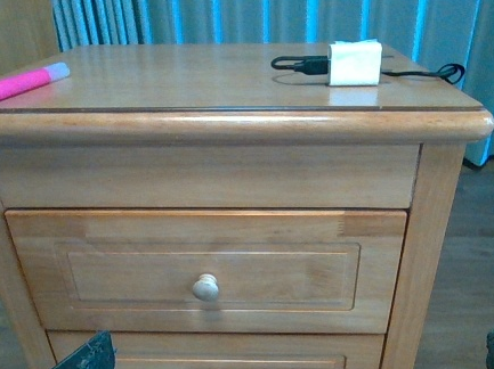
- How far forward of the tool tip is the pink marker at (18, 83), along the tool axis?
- About 35.5 centimeters
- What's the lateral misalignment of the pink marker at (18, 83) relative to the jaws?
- Left 22.7 centimeters
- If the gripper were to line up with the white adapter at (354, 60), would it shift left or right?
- Right
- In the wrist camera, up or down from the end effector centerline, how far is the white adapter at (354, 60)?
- Up 0.4 centimeters
